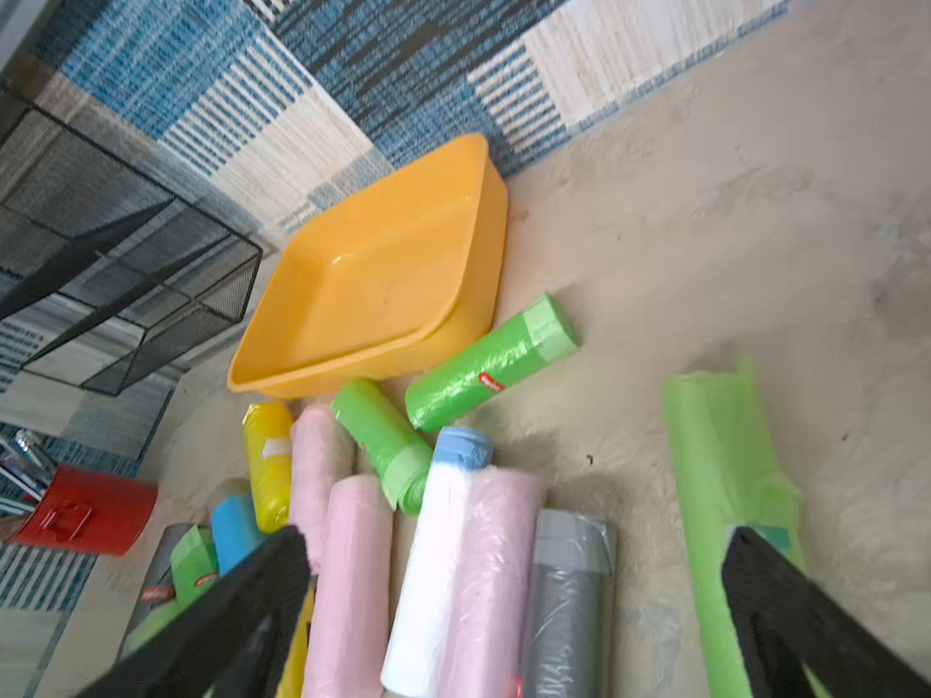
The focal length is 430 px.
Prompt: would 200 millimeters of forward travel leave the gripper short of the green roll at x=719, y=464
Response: no

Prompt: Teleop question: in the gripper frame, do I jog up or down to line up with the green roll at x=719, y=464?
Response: down

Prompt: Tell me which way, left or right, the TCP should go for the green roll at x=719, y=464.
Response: right

